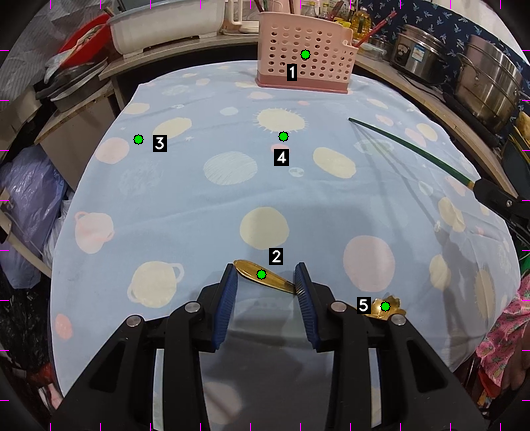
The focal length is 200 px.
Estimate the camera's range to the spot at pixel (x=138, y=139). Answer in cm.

20.3 cm.

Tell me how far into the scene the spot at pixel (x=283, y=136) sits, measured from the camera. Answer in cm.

21.6 cm.

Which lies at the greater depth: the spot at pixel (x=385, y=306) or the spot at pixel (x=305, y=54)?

The spot at pixel (x=305, y=54).

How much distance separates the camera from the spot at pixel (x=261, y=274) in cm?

12.5 cm.

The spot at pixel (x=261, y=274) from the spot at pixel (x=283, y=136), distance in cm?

15.6 cm.

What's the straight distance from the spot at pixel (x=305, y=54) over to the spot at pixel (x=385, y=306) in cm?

36.9 cm.

